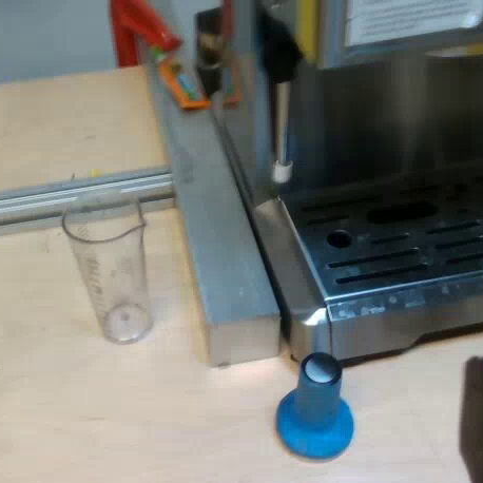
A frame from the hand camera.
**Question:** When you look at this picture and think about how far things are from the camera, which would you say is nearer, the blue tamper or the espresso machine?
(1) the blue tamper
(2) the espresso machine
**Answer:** 1

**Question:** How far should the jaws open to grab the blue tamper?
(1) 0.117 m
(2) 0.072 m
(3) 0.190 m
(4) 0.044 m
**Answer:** 4

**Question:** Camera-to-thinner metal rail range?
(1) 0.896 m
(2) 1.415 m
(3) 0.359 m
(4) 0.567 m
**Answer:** 4

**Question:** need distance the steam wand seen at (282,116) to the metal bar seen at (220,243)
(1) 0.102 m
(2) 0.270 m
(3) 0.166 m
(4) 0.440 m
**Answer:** 1

